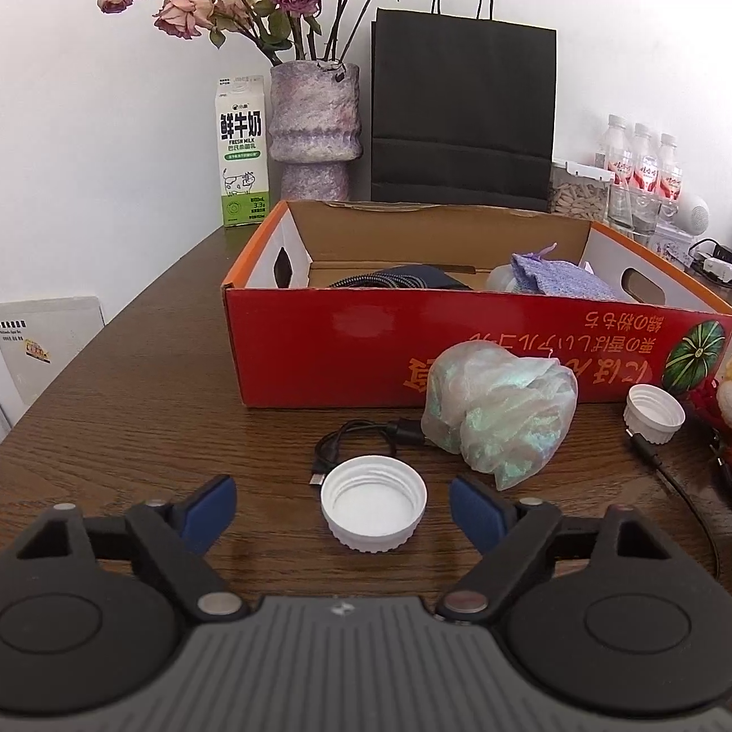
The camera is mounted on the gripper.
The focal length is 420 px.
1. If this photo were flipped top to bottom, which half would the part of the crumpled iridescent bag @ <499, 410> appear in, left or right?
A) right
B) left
A
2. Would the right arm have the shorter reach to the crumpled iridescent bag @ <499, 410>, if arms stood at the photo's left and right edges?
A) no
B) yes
B
